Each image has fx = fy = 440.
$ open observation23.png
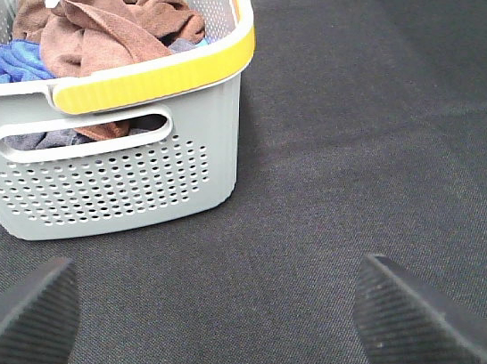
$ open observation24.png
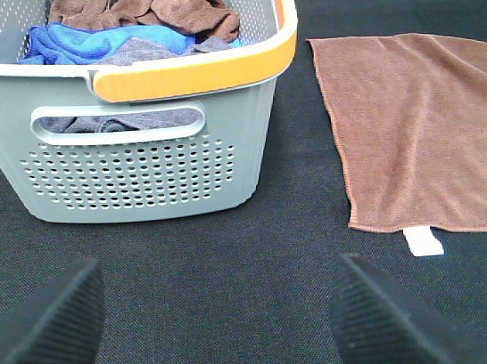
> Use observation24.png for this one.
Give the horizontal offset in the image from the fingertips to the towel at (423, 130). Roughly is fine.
23 centimeters right
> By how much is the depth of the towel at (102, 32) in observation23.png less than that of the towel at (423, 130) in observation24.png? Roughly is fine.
7 centimeters
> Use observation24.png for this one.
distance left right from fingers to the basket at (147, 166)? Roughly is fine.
5 centimeters left
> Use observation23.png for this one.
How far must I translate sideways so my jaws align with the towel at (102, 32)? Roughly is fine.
10 centimeters left
